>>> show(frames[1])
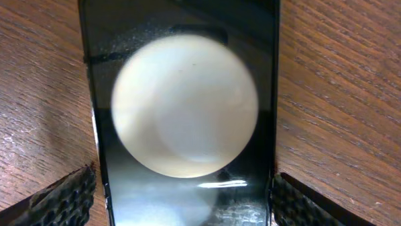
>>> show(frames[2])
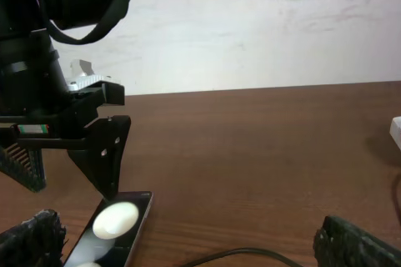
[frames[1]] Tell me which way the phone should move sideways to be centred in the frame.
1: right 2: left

1

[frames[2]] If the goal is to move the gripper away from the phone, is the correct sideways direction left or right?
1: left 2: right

2

